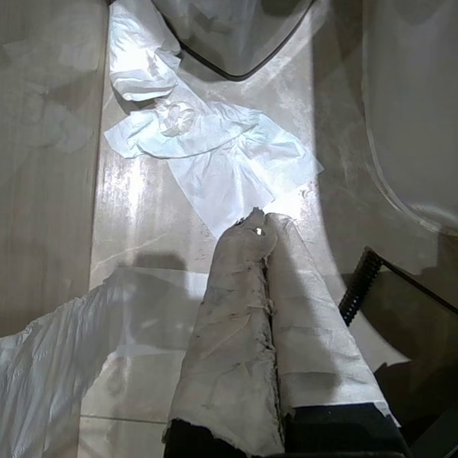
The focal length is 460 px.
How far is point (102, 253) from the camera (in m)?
0.592
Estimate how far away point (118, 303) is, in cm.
56.3
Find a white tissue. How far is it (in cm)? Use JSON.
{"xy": [145, 47], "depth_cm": 54.3}
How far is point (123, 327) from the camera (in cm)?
57.7
